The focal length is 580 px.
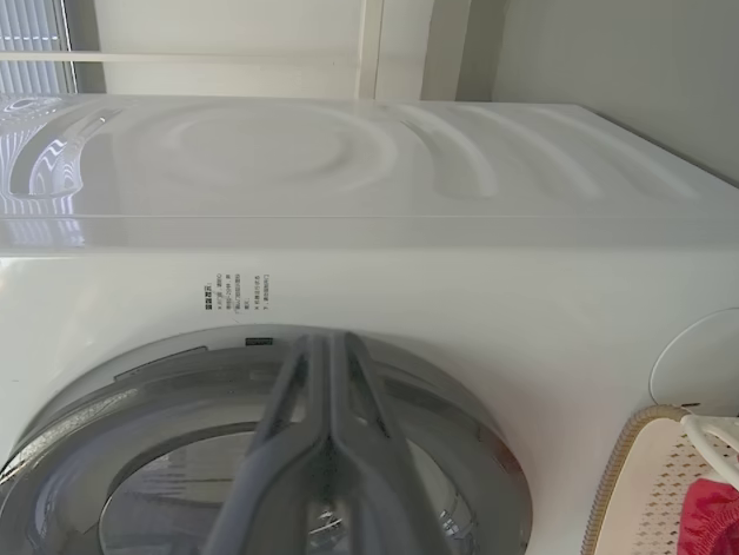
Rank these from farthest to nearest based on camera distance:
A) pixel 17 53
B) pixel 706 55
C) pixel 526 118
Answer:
pixel 17 53
pixel 526 118
pixel 706 55

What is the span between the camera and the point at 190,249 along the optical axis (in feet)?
1.223

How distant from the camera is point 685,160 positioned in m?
0.596

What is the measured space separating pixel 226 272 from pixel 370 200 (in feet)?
0.453

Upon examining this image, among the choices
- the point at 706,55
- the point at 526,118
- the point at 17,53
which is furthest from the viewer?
the point at 17,53

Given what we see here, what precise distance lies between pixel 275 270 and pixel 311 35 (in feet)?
2.591

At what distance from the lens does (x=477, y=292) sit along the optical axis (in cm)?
40.9

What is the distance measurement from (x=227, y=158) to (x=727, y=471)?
44.2 centimetres

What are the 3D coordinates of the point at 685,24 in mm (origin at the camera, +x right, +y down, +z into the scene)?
(318, -255, 594)

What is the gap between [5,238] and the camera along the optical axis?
0.365 metres

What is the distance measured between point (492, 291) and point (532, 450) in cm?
17.2

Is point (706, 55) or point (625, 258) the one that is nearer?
point (625, 258)

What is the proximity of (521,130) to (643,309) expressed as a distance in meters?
0.268

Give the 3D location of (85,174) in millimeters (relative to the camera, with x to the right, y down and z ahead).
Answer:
(-239, -86, 464)

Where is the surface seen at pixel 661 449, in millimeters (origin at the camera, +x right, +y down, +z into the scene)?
(240, 141, 500)

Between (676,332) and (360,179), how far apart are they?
27.0 centimetres

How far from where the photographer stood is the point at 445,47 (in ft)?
3.342

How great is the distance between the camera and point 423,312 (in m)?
0.411

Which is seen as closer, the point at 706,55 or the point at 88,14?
the point at 706,55

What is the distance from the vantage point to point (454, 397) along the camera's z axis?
1.405 feet

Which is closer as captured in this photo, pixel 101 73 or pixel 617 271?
pixel 617 271

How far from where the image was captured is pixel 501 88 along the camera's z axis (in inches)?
38.98

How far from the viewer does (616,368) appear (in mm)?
466
